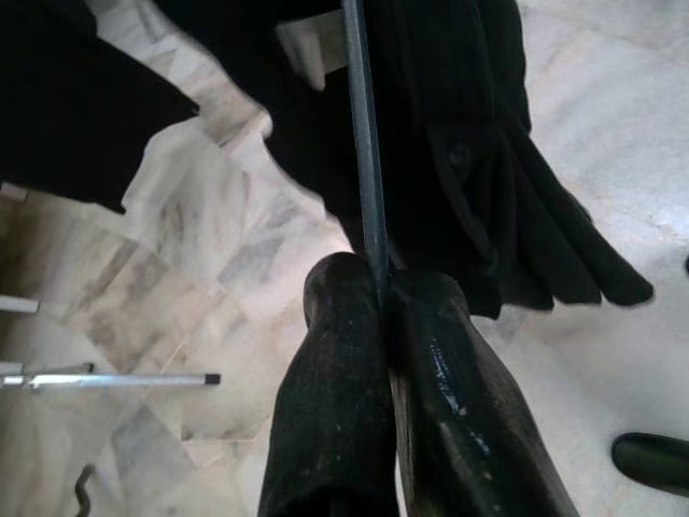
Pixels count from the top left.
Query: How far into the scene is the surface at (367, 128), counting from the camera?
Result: 0.095 m
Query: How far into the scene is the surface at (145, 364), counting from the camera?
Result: 1.065 m
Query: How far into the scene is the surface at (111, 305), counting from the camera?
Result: 1.173 m
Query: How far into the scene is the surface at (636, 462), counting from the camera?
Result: 0.599 m
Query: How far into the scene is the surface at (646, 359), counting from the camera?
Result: 0.644 m
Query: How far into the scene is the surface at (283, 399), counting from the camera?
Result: 0.064 m
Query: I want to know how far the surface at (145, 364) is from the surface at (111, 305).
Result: 0.223 m
